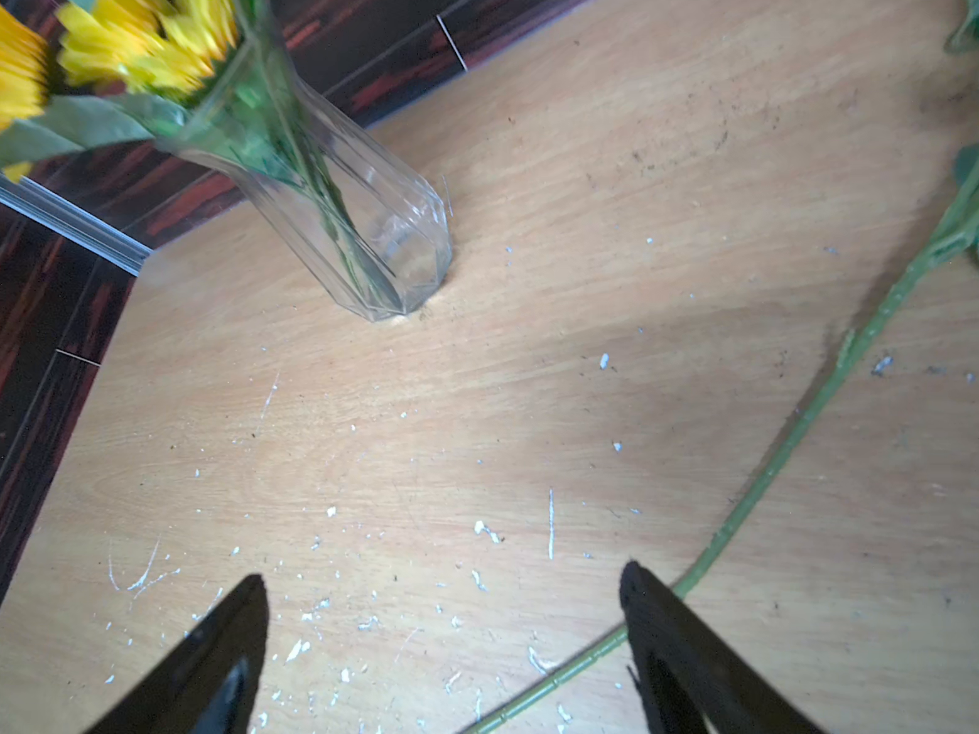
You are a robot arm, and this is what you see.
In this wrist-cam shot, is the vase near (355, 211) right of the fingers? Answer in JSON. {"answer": false}
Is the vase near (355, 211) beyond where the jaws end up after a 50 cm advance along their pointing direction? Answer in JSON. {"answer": false}
